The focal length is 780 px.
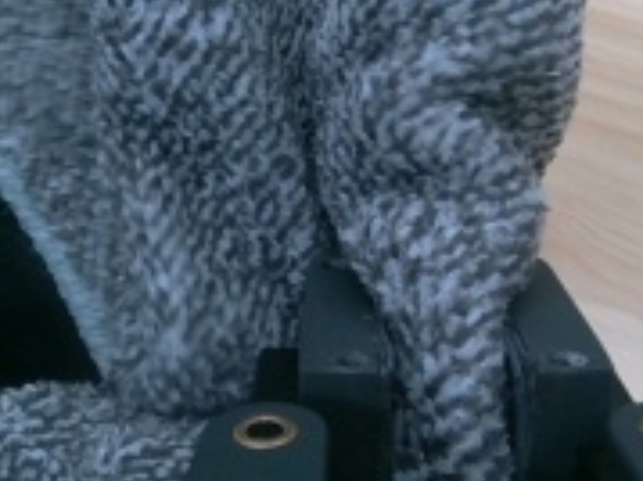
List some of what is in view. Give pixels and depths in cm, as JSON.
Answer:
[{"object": "grey cloth", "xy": [350, 62], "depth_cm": 9.2}]

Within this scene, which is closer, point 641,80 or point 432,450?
point 432,450

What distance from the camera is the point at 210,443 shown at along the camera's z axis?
0.231 ft

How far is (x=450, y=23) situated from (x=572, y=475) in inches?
1.97

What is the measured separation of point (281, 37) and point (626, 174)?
0.198 m

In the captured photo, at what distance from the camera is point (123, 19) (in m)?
0.097

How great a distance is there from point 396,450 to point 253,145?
0.137 ft

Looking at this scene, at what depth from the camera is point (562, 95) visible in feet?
0.298

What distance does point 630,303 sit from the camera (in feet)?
0.793

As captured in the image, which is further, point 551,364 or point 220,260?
point 220,260

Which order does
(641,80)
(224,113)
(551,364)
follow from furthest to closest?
(641,80) → (224,113) → (551,364)

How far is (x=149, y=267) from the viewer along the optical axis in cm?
10.5

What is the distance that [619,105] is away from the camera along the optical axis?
276mm

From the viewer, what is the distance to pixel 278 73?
9.9 cm

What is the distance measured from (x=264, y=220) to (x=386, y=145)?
0.074 feet

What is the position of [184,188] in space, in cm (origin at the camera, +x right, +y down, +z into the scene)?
(-1.8, -0.7, 10.3)

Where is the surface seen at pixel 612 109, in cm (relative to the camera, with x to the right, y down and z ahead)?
(10.5, -4.7, 27.6)

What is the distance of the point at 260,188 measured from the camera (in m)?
0.101
